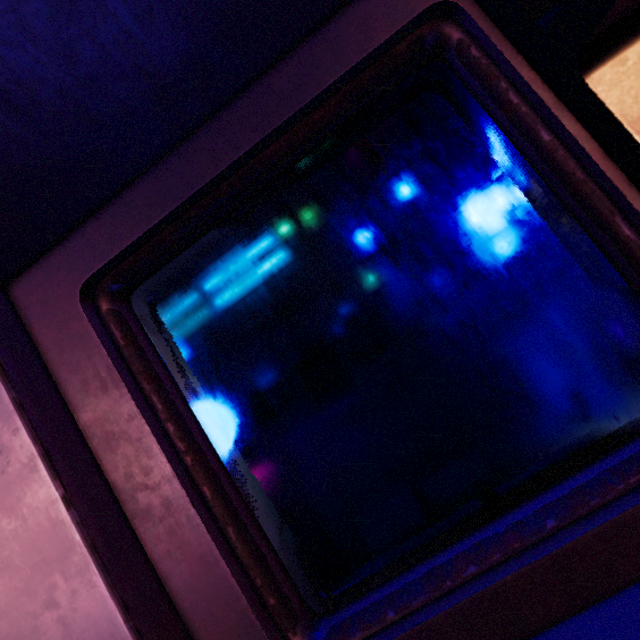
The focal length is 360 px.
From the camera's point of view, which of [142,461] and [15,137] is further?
[142,461]

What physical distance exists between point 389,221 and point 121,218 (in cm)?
72

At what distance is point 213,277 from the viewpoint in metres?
1.11

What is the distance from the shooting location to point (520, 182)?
933 millimetres

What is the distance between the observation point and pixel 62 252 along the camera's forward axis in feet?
3.33

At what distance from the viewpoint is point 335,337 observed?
103 centimetres

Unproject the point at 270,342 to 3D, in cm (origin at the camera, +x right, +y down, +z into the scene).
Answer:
(-14, 6, 107)

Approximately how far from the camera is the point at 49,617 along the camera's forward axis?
2.82 ft

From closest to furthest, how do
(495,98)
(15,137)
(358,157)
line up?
(15,137), (495,98), (358,157)

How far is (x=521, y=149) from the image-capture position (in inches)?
35.9

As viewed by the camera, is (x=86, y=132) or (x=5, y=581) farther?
(x=5, y=581)

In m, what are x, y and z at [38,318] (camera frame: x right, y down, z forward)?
(-0.78, -0.01, 1.03)

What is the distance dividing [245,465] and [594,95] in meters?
1.22

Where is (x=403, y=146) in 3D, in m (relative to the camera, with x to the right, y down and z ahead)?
(0.24, -0.49, 1.00)

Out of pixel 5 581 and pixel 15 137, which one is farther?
pixel 5 581

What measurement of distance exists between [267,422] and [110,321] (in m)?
0.54

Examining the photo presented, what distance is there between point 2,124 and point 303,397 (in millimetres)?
908

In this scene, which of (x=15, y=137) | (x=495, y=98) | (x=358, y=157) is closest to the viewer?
(x=15, y=137)

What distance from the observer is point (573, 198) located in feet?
2.78

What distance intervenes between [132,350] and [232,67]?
0.79 meters

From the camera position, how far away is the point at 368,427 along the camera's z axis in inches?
39.7

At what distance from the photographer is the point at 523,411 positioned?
3.04ft

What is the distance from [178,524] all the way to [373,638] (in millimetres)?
531
